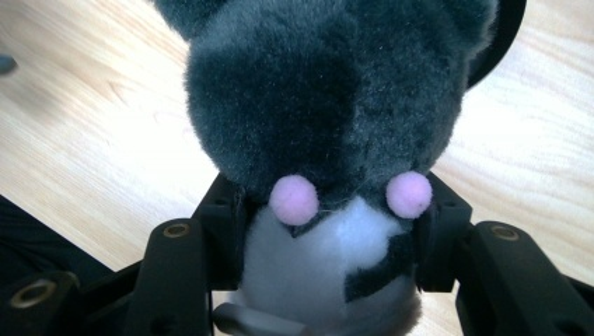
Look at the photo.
Tell me the distance between the camera and the dark grey plush toy located at column 329, row 105. Use cm. ~6.6 centimetres
Could you estimate how far the surface at column 582, row 224 is from the camera (cm)? ~23.2 centimetres
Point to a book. I can't tell, because I don't see any book.
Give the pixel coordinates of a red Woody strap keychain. I don't see a red Woody strap keychain.
distance camera the surface at column 405, row 59
Use cm. ~6.3 centimetres
